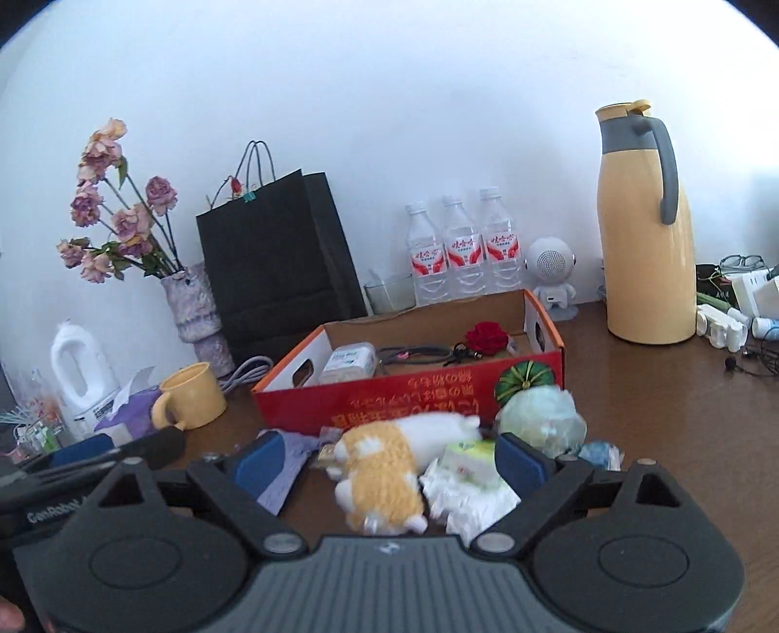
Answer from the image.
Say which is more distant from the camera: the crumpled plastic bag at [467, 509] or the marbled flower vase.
marbled flower vase
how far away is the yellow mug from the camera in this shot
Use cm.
49.2
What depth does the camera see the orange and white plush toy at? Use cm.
25.3
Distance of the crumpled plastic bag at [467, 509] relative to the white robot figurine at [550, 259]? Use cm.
43.8
